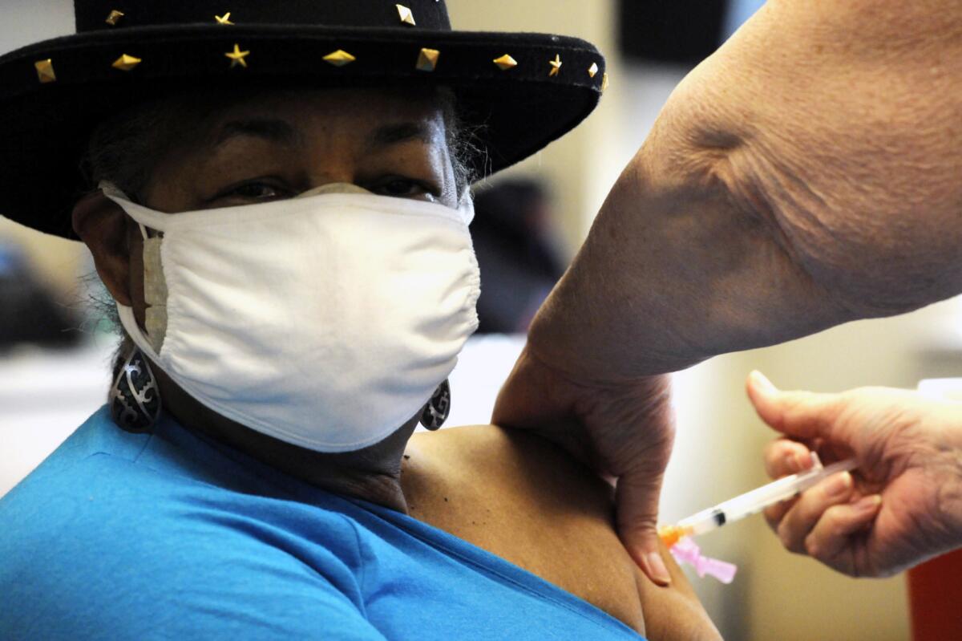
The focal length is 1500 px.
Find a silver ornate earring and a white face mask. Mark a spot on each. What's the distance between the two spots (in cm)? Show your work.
Silver ornate earring: at (135, 395), depth ≈ 67.4 cm
White face mask: at (308, 309), depth ≈ 63.6 cm
Gap across the image ≈ 9.1 cm
Depth gap = 67.4 − 63.6 = 3.8 cm
Straight-line distance = √(gap across the image² + depth gap²) = √(9.1² + 3.8²) = 9.9 cm
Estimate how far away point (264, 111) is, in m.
0.656
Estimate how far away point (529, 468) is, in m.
0.824
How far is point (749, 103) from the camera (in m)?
0.620
